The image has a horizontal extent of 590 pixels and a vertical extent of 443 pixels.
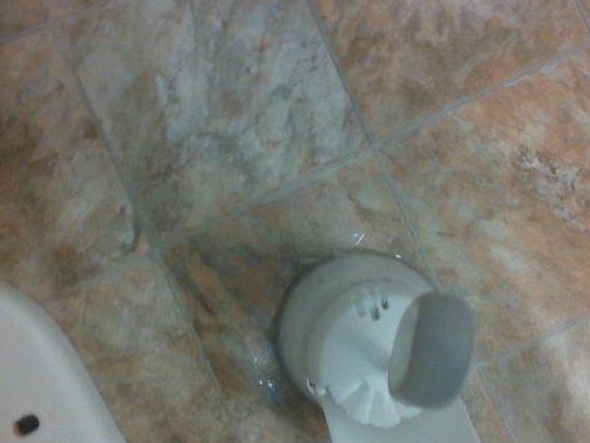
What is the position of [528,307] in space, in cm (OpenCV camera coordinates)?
(18.8, 6.9, 60.9)

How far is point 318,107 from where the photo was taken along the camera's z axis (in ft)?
2.032

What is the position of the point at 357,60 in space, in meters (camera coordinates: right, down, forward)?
(0.051, -0.131, 0.620)

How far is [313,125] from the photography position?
619mm

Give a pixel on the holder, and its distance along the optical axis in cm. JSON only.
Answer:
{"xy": [359, 346], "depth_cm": 43.6}

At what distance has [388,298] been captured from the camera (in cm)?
45.3

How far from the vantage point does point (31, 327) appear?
59.9 cm

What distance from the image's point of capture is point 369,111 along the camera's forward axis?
618 mm

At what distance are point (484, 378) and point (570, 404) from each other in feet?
0.232

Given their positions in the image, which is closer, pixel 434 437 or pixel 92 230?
pixel 434 437

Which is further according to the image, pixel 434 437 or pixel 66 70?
pixel 66 70

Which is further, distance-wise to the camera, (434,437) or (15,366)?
(15,366)

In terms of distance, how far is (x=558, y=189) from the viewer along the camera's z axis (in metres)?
0.615

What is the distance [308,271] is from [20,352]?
236mm

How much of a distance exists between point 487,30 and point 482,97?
0.179 ft

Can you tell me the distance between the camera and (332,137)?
61.9cm

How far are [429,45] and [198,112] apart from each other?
19.5 cm

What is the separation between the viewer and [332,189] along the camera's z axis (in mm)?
617
